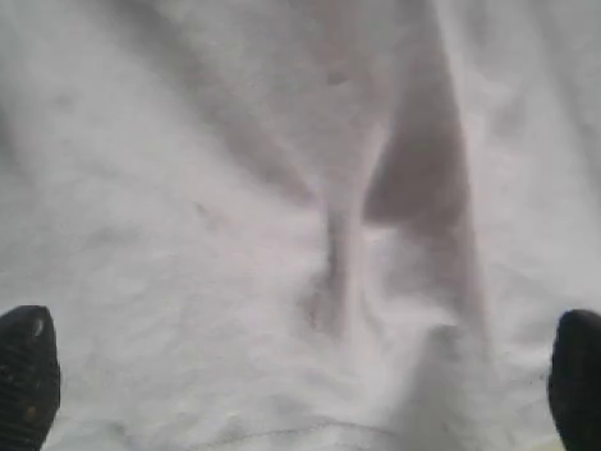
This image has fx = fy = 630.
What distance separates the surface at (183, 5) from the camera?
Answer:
13.1 cm
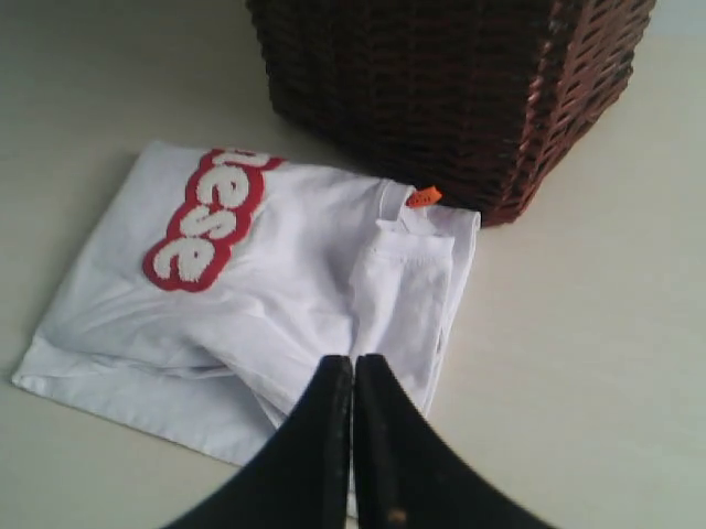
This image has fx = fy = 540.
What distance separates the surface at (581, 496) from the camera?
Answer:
32.3 cm
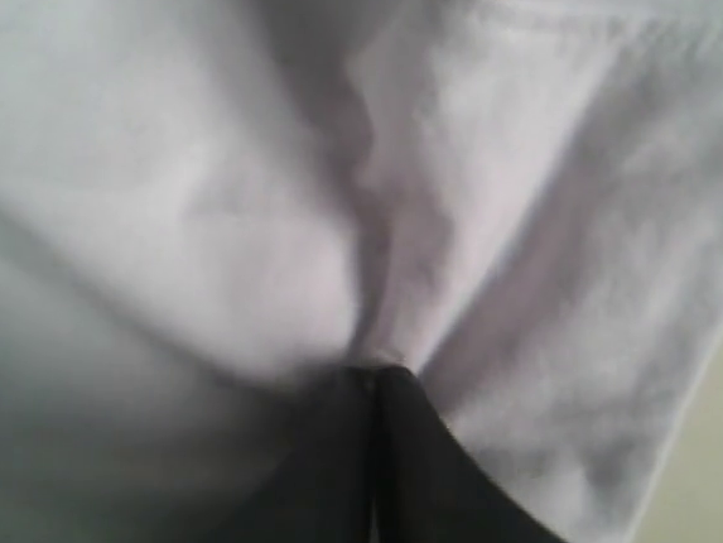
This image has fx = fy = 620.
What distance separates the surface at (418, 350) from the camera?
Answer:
11.9 cm
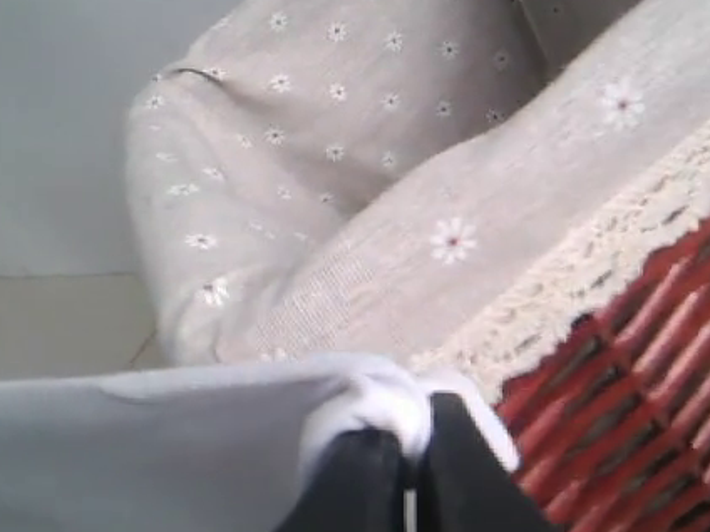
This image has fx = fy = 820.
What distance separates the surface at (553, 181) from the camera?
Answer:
17.9 cm
